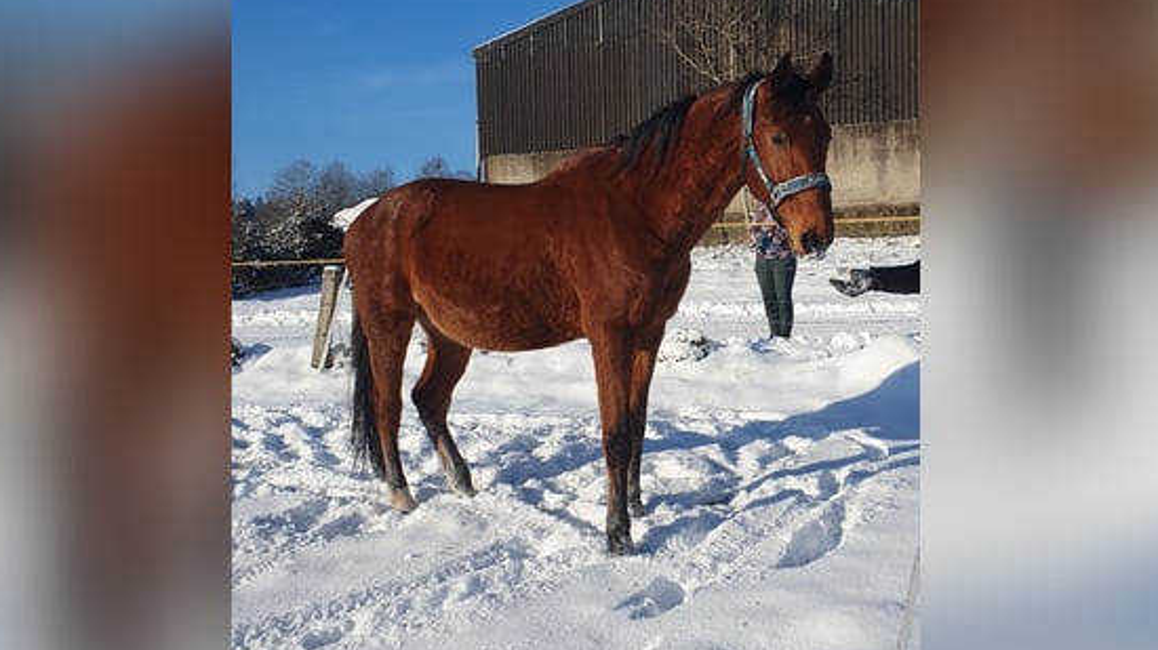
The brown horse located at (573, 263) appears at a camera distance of 13.6ft.
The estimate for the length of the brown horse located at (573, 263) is 7.1ft.
